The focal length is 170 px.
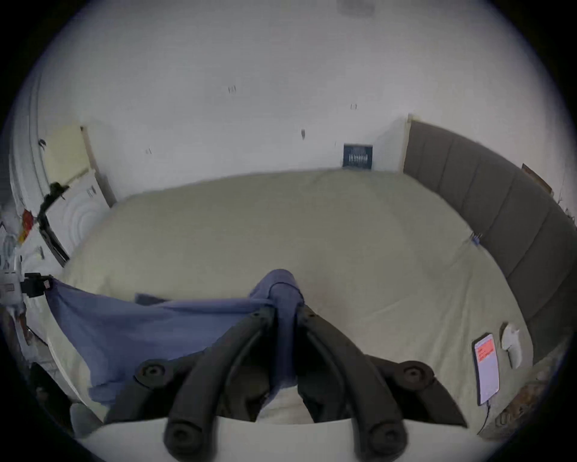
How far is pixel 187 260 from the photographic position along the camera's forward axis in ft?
1.333

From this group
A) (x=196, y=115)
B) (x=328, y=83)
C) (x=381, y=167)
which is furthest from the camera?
(x=381, y=167)

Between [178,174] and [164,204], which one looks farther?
[178,174]

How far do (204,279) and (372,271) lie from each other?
381 millimetres

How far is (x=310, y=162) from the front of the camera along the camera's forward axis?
0.895 meters

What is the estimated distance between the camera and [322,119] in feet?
2.438

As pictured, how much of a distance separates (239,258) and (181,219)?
356 millimetres

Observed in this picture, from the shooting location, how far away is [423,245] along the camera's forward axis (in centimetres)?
36.5

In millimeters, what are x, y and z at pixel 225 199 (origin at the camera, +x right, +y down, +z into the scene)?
(-257, -128, 658)

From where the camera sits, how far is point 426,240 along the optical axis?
37.3 centimetres

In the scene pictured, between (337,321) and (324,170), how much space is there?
2.429 ft

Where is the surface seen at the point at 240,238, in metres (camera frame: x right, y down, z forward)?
(-0.132, 0.019, 0.463)

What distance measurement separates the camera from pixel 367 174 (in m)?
0.777

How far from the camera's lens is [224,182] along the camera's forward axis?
82.3cm

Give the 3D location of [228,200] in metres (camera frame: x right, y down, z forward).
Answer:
(-0.240, -0.124, 0.650)

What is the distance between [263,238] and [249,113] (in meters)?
0.677

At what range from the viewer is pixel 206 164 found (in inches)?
34.47

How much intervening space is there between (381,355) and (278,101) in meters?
0.993

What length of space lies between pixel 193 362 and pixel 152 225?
29.38 inches

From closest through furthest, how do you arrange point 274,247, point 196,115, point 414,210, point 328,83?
point 274,247, point 414,210, point 328,83, point 196,115

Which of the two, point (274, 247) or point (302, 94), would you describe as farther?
point (302, 94)

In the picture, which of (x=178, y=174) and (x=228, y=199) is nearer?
(x=228, y=199)

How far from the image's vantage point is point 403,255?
0.358 meters
